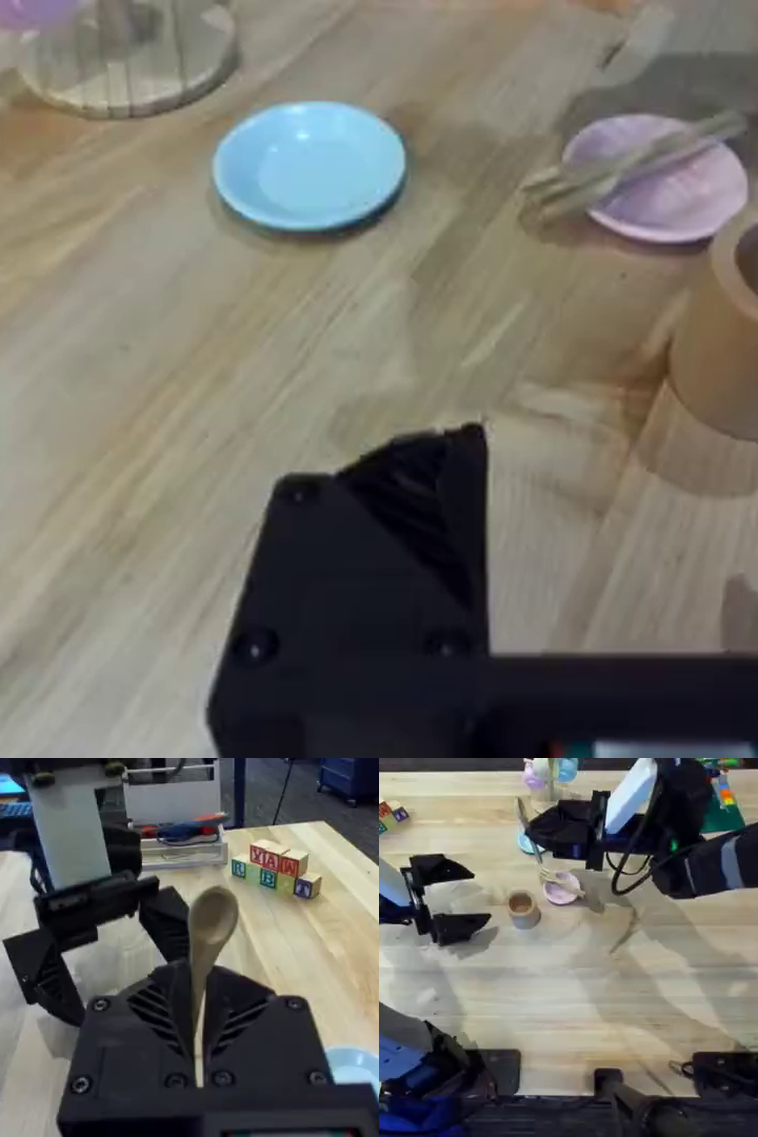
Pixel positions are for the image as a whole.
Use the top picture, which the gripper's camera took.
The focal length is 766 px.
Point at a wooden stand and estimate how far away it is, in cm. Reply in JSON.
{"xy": [127, 52], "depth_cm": 36.4}
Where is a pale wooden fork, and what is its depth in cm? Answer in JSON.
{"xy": [632, 156], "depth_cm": 32.4}
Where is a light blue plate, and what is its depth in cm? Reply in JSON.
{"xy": [310, 163], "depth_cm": 33.3}
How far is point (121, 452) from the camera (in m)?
0.252
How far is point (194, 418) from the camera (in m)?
0.261
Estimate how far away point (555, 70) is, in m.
0.388
